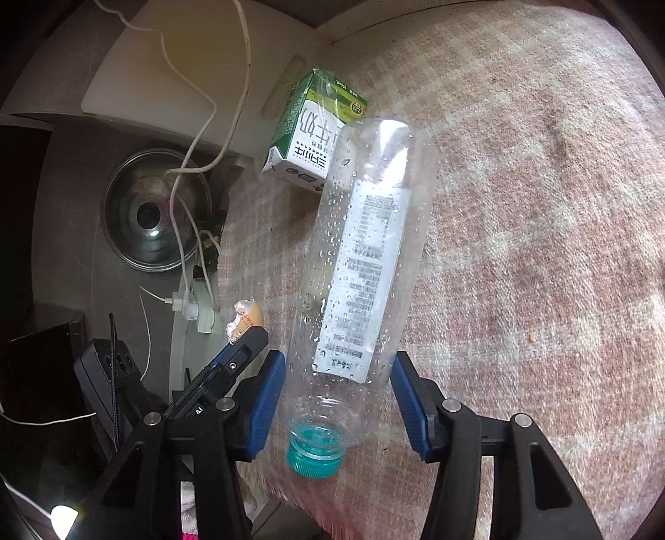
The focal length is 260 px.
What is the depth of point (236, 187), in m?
0.396
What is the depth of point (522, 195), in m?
0.098
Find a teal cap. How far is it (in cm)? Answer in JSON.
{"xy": [312, 462], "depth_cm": 11.4}
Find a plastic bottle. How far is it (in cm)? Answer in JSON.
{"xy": [365, 248], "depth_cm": 10.0}
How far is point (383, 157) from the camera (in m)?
0.096
